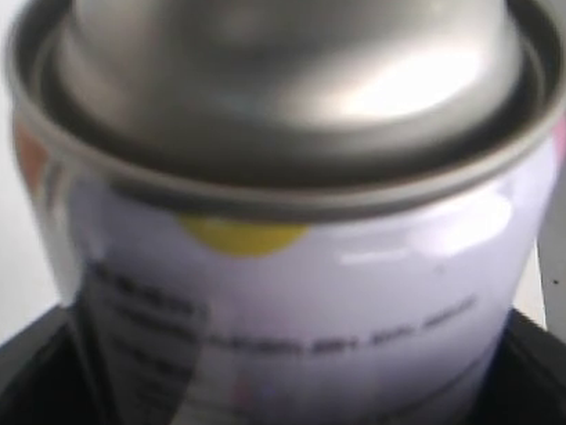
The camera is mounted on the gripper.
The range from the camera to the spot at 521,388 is nine centimetres.
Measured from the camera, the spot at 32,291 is twenty-three centimetres away.
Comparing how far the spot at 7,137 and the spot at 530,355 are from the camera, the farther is the spot at 7,137.
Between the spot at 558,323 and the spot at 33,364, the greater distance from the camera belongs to the spot at 558,323.
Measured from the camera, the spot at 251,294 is seven centimetres away.
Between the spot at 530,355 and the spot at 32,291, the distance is eighteen centimetres.
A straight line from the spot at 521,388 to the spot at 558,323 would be eighty-one centimetres long.
